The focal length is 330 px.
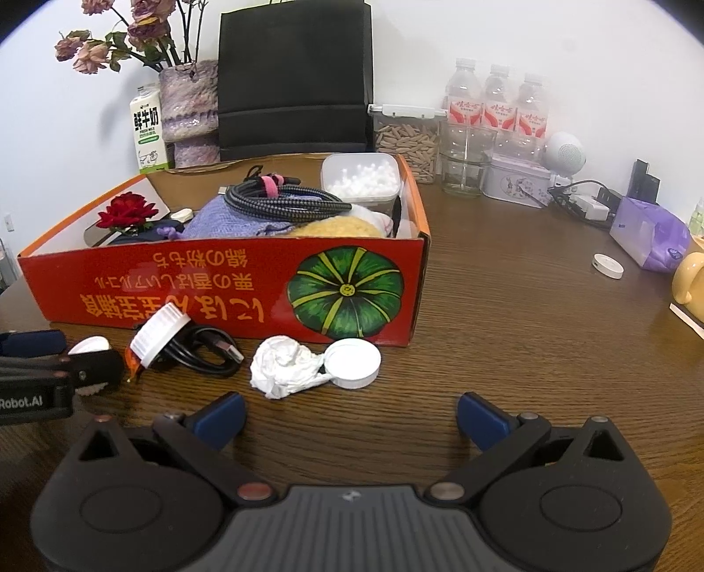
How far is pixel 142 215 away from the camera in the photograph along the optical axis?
0.245 m

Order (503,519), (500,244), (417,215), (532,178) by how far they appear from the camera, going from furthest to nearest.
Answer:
(532,178)
(500,244)
(417,215)
(503,519)

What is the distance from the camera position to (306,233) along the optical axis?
0.186 metres

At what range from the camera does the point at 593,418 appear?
7.6 cm

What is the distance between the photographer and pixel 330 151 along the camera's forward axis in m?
0.466

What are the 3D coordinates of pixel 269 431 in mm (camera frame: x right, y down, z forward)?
(-40, 55, 147)

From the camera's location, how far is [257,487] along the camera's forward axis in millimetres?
57

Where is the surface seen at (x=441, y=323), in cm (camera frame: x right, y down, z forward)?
(5.9, 0.4, 21.3)

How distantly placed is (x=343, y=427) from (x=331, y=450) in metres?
0.014

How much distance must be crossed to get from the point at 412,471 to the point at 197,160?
2.000 ft

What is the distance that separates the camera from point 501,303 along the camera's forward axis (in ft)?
0.755

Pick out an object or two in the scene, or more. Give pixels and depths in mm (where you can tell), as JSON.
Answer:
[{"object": "grain jar", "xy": [407, 141], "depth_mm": 444}, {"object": "black bag", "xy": [293, 79], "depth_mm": 404}, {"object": "ribbed white lid", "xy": [160, 328], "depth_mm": 155}, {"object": "red cardboard box", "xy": [210, 290], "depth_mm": 171}, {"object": "tin", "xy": [518, 181], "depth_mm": 422}, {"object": "black USB cable", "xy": [207, 352]}]

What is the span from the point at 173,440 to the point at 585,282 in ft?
1.119

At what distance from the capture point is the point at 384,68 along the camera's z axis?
0.457 meters

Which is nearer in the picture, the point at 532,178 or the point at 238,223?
the point at 238,223

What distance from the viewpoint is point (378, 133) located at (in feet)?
1.460

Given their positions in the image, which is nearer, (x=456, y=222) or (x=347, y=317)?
(x=347, y=317)

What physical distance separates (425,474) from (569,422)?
0.293 feet
